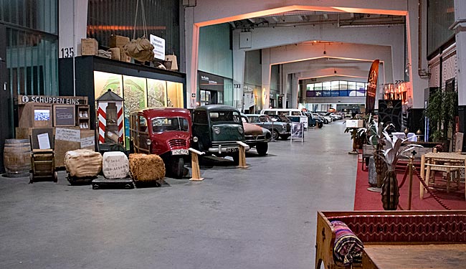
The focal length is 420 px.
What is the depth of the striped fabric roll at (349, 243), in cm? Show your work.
Edges: (343, 222), (343, 265)
Physical span: about 27.4 cm
Span in the image = 265 - 222 = 43 px
Depth = focal length * physical span / span in the image = 420 * 27.4 / 43 = 267.6 cm
